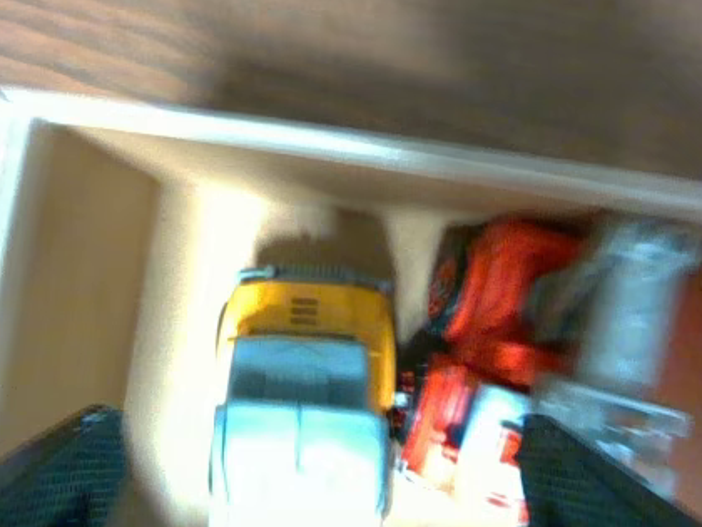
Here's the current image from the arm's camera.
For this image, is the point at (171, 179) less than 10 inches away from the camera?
yes
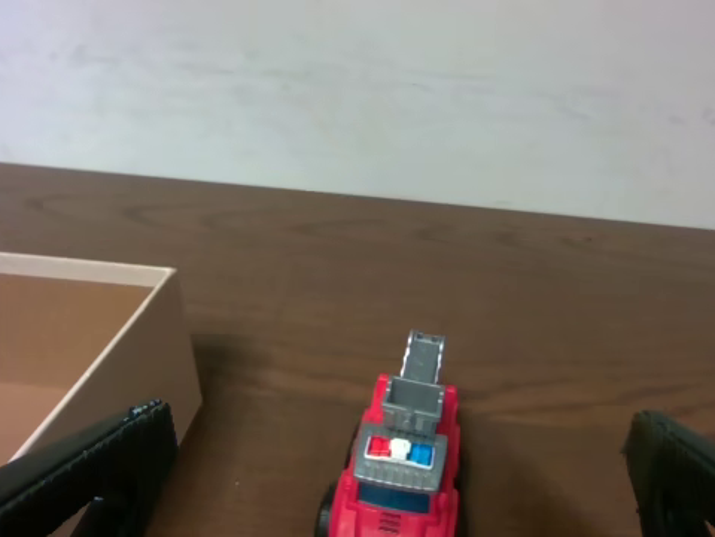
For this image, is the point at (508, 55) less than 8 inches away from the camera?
no
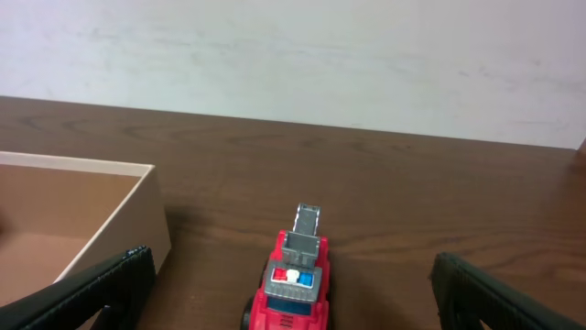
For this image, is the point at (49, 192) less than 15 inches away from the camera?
yes
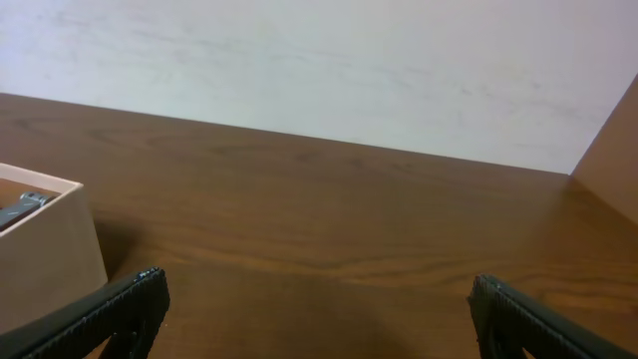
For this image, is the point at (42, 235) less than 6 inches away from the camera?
no
